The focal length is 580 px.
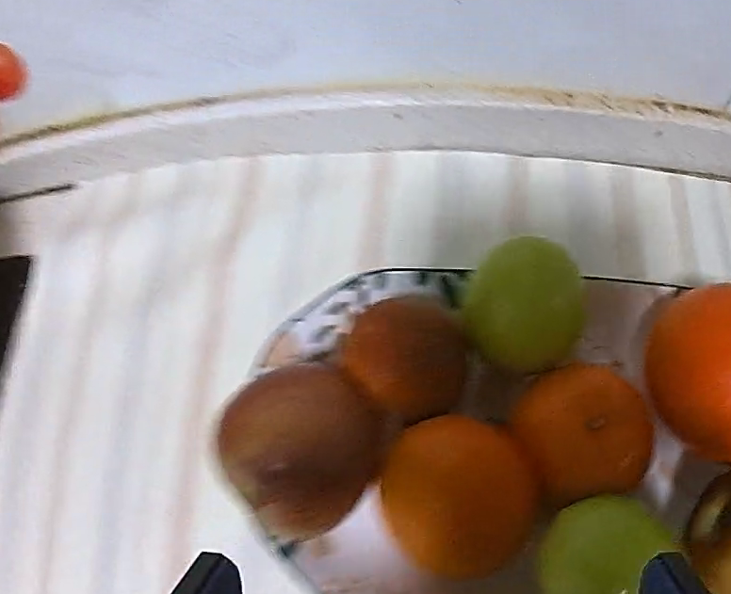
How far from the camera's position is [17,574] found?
259 millimetres

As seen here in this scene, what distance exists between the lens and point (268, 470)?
0.636 ft

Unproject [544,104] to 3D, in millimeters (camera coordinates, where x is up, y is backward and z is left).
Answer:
(111, -301, -96)

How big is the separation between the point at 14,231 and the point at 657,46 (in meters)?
0.433

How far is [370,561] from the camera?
0.750ft

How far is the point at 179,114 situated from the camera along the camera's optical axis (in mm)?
336

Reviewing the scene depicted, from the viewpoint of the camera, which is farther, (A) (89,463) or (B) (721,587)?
(A) (89,463)

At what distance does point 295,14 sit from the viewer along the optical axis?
275mm

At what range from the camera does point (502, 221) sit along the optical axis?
0.315 m

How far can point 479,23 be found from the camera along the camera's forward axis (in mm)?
270

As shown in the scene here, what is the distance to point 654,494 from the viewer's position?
23.0cm

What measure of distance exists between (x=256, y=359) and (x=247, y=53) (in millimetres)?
170

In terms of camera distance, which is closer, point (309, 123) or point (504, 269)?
point (504, 269)

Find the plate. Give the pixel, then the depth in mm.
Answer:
(331, 579), 218 mm

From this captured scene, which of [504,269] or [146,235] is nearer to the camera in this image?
[504,269]

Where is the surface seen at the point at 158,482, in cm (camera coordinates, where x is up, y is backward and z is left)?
(-9.1, -27.3, 10.9)

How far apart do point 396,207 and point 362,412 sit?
0.148 m

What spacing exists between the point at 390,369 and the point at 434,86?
175 mm
